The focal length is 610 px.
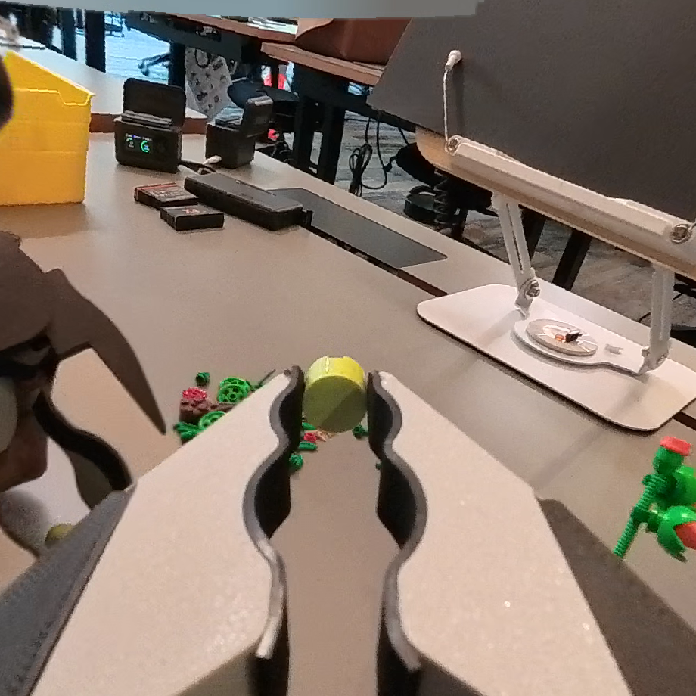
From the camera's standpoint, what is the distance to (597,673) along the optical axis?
0.210 feet

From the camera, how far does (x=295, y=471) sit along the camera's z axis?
1.079 feet

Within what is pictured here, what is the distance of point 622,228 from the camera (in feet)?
1.294

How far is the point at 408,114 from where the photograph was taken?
55.2 cm

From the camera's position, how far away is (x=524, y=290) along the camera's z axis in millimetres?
595

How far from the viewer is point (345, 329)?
501mm

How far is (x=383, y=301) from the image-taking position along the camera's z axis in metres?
0.569

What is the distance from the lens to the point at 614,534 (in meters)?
0.333

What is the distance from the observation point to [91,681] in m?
0.062
